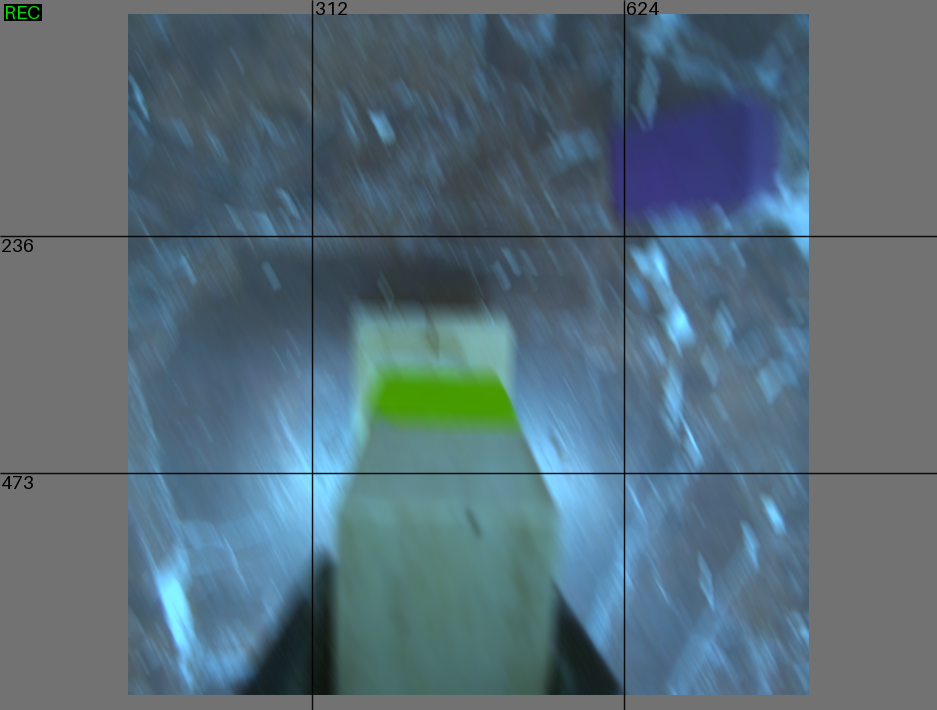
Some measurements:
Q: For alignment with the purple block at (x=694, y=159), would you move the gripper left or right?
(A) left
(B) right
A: (B) right
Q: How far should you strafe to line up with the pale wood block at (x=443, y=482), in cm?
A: 0.4cm to the right
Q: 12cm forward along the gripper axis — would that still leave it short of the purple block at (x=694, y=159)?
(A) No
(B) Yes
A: (A) No
